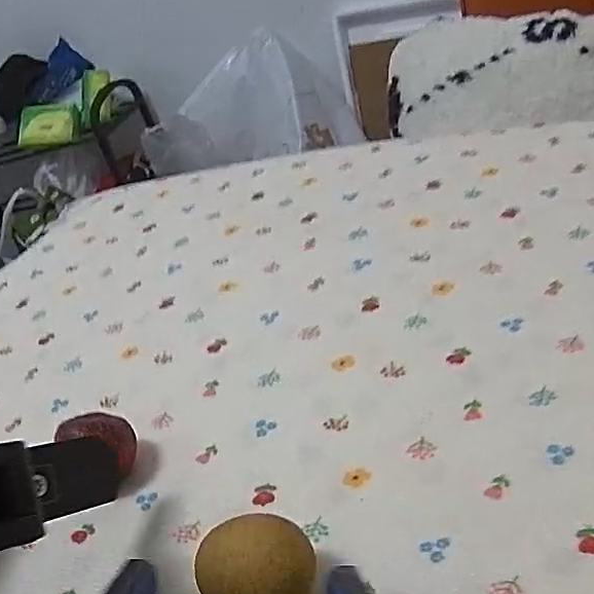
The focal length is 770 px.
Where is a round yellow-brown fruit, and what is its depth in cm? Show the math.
Location: (254, 563)
Opposite edges: (194, 568), (316, 568)
Apparent size = 316 - 194 = 122 px
Actual size ≈ 2.7 cm
Depth = focal length · actual size / apparent size = 770 · 2.7 / 122 = 17.0 cm
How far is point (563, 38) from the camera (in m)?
0.540
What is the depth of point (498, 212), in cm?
27.9
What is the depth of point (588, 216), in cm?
25.8
